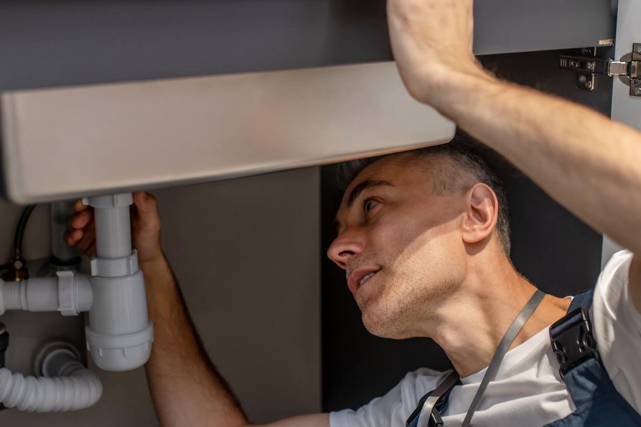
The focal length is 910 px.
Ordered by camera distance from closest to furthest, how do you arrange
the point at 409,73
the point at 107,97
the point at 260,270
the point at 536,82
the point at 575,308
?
the point at 107,97
the point at 409,73
the point at 575,308
the point at 536,82
the point at 260,270

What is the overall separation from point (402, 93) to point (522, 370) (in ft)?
1.30

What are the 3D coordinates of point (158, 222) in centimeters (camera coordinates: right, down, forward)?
(-23, 1, 132)

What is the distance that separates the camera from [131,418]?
60.7 inches

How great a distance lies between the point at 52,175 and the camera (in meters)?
0.71

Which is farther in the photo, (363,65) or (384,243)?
(384,243)

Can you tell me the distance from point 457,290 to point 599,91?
308 millimetres

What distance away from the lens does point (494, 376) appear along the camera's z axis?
1.13m

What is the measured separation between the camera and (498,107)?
819 mm

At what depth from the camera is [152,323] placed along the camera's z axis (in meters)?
1.24

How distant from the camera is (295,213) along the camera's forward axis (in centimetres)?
169

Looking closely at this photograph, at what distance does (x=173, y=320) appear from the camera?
1405 millimetres

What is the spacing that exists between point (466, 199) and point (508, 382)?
254 millimetres

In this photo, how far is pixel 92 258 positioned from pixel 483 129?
2.00 feet

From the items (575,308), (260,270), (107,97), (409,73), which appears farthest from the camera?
(260,270)

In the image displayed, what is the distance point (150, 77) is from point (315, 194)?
3.14 feet

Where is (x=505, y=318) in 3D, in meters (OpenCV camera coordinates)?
(0.24, 0.14, 1.17)

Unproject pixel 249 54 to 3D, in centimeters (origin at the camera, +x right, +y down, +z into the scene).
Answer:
(-6, -14, 80)

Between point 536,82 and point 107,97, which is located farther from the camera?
point 536,82

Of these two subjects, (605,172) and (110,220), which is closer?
(605,172)

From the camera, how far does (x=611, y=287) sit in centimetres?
98

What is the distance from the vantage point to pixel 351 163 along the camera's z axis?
1.45m

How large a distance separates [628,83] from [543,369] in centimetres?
36
